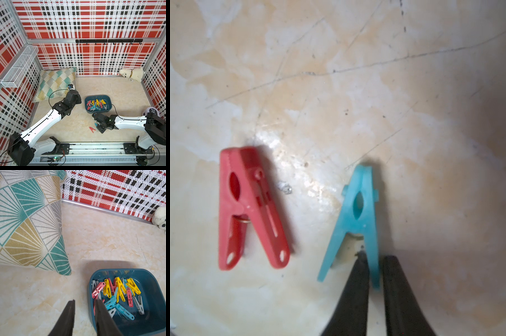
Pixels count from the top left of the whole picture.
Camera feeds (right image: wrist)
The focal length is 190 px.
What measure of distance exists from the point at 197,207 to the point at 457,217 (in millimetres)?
134

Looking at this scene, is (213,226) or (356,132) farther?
(213,226)

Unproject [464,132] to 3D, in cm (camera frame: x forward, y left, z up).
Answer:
(7.9, -6.0, 1.5)

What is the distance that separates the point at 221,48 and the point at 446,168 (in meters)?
0.12

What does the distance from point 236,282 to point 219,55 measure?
109 mm

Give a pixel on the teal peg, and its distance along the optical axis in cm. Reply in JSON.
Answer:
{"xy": [358, 209], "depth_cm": 8.7}

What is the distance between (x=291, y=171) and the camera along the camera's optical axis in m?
0.10

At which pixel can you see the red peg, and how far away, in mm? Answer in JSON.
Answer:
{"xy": [249, 209], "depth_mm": 93}

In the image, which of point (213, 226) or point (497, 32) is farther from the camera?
point (213, 226)

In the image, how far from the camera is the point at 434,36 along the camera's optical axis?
0.251ft

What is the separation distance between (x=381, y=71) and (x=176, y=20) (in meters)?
0.10

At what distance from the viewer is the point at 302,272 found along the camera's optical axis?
0.11 m

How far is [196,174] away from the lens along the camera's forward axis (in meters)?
0.11

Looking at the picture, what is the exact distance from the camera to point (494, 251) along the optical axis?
0.272 feet

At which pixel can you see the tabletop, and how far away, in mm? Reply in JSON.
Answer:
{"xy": [482, 203], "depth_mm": 81}

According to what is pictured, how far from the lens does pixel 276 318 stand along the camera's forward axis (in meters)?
0.11

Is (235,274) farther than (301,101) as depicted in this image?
Yes

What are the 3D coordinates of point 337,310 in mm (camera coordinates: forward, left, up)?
(63, 0, -43)

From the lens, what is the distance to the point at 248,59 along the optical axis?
3.80 inches

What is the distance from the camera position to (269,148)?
100mm
